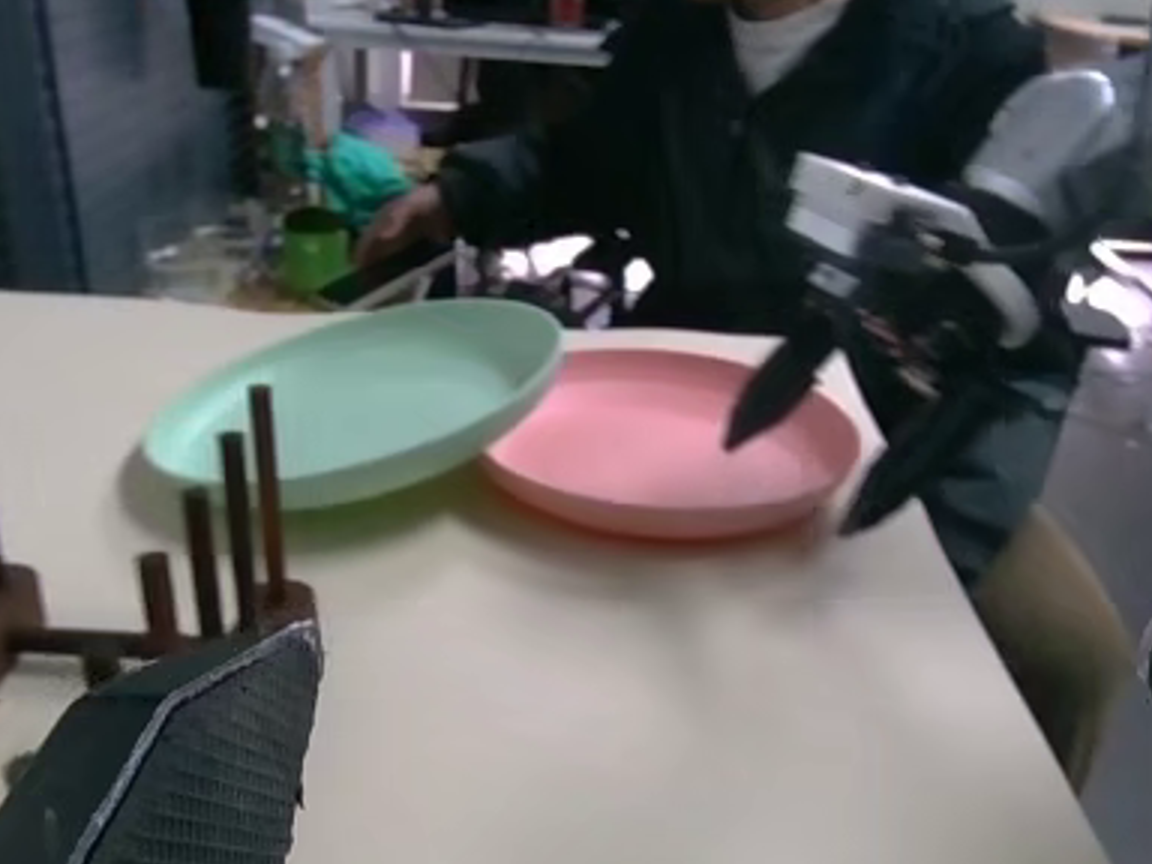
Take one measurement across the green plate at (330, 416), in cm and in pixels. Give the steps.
Actual size ≈ 18.8 cm
Opposite edges: (155, 467), (559, 351)
Size in pixels = √((559 - 155)² + (467 - 351)²) = 420 px
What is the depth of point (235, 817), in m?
0.083
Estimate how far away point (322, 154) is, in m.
1.437
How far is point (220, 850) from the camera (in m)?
0.081
